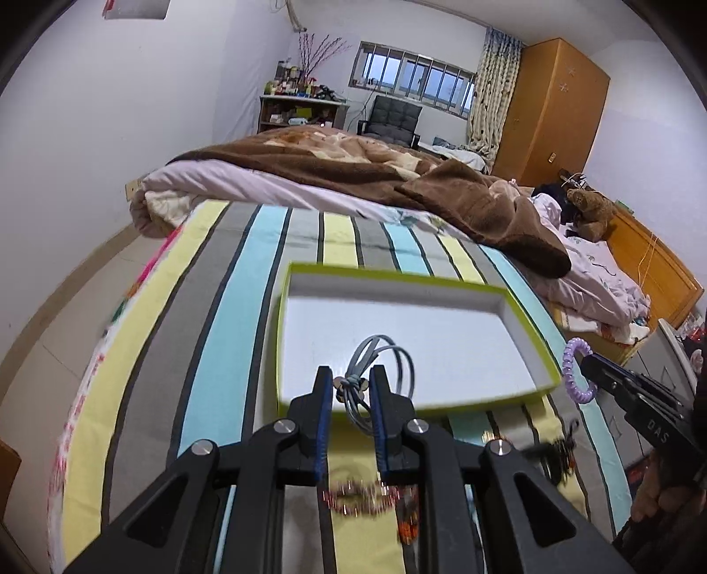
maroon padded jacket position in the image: No maroon padded jacket in view.
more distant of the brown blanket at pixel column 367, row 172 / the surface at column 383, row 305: The brown blanket at pixel column 367, row 172.
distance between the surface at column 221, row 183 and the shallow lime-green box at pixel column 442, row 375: 59 cm.
